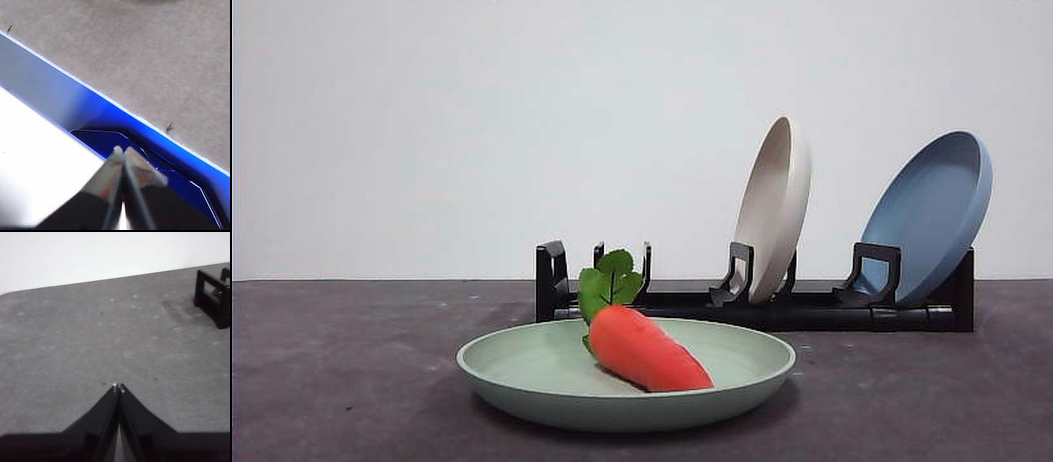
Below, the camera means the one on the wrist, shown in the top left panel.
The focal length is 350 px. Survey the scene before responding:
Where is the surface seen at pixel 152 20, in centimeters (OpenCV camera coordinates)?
(3.8, -9.6, 35.4)

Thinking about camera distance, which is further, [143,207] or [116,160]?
[116,160]

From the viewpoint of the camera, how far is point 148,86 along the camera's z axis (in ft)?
1.13

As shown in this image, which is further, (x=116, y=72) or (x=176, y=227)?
(x=116, y=72)

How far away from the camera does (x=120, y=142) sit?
1056mm

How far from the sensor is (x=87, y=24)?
37.5cm

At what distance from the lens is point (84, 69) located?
0.37 metres

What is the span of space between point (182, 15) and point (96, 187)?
0.28m

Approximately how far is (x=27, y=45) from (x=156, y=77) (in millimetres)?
151

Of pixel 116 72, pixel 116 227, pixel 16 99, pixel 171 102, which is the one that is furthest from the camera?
pixel 16 99

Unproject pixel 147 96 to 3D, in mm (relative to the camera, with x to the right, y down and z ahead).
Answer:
(32, -18, 343)

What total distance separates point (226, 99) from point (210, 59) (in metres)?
0.04

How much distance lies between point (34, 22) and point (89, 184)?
328 millimetres

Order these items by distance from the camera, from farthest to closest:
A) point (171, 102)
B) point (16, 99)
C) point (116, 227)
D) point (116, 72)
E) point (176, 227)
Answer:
point (16, 99)
point (116, 72)
point (171, 102)
point (116, 227)
point (176, 227)

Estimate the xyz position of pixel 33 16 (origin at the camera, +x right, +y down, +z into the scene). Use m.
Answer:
(-0.093, -0.112, 0.397)

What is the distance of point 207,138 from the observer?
319 millimetres

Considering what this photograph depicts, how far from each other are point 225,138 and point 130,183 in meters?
0.23

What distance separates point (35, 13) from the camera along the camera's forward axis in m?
0.40

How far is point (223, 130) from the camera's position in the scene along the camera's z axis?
316 millimetres

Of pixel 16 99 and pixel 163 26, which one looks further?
pixel 16 99

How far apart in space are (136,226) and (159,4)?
0.966 ft

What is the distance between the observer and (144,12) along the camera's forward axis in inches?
14.09

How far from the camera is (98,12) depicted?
0.37m
